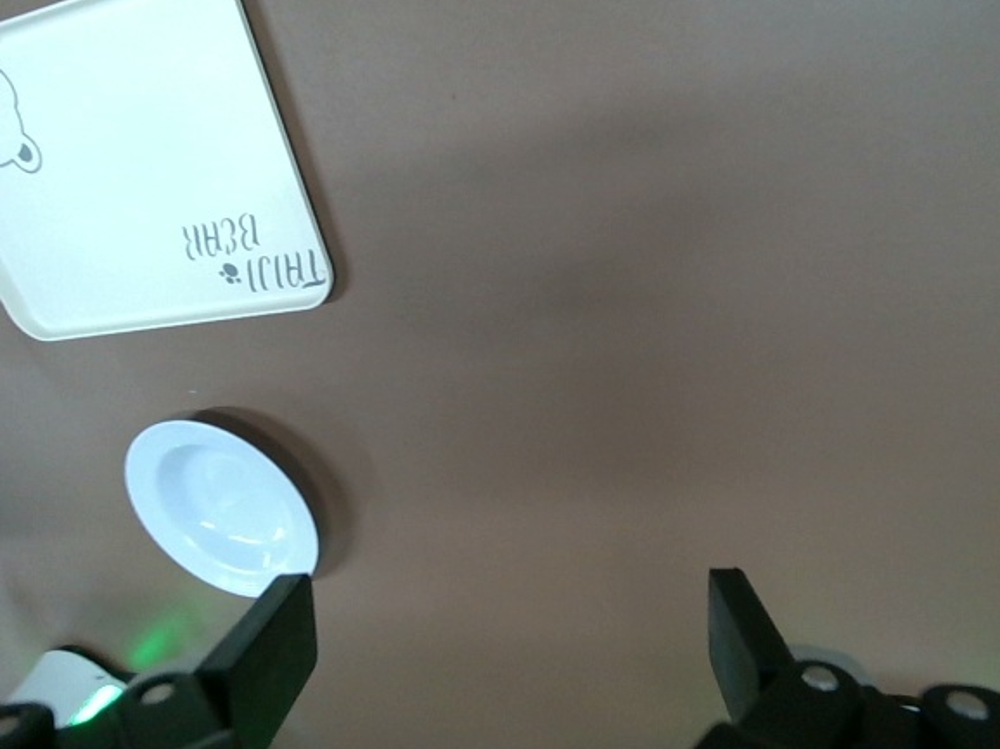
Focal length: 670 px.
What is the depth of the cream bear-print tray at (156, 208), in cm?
53.0
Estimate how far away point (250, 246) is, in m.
0.56
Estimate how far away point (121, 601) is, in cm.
85.5
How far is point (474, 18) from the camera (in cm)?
44.3
